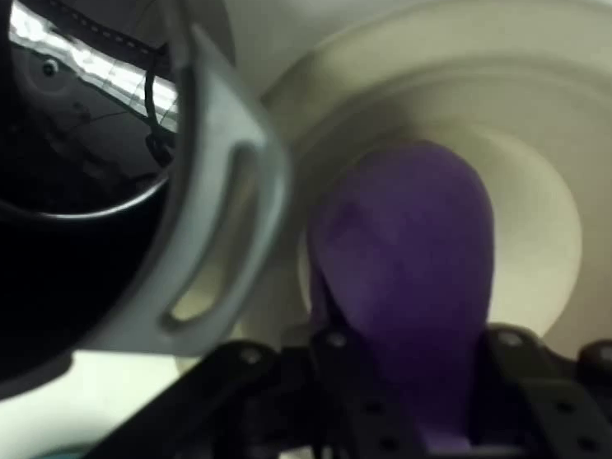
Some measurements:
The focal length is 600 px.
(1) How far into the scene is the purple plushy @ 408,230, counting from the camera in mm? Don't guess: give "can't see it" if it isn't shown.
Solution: Approx. 137 mm.
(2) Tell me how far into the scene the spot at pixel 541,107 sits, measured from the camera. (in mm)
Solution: Approx. 161 mm.
